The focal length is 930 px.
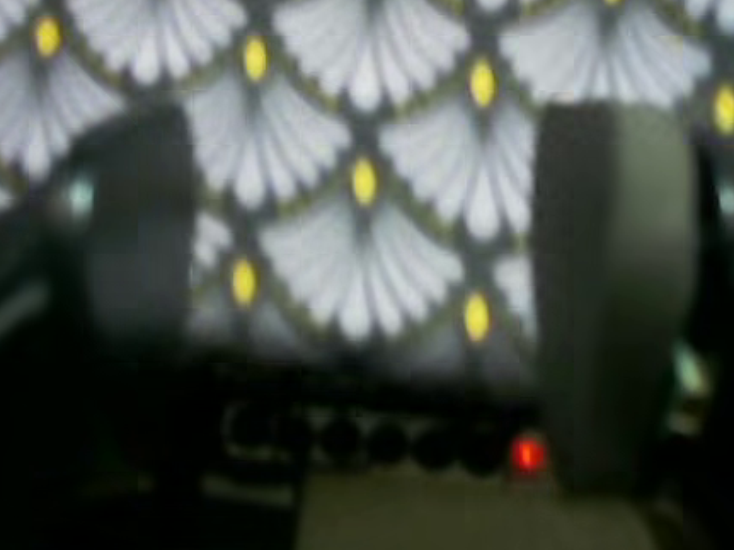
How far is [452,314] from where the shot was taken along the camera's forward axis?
15.1cm

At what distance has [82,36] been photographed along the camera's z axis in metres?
0.162

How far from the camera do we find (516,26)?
0.494ft

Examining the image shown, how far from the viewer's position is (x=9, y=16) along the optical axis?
16.4 cm

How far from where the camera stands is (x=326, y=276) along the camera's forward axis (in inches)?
6.06

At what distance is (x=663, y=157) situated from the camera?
85 millimetres

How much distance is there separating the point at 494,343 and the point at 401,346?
0.015 metres

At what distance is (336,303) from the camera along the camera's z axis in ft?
0.504

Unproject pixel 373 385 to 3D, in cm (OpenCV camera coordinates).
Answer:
(0.1, 1.8, 15.7)

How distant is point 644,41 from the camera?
14.7 centimetres

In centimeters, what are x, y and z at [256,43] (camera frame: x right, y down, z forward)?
(-1.9, -4.0, 15.7)

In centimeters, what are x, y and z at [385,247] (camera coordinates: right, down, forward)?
(0.3, -0.5, 15.3)

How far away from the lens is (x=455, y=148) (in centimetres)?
15.1
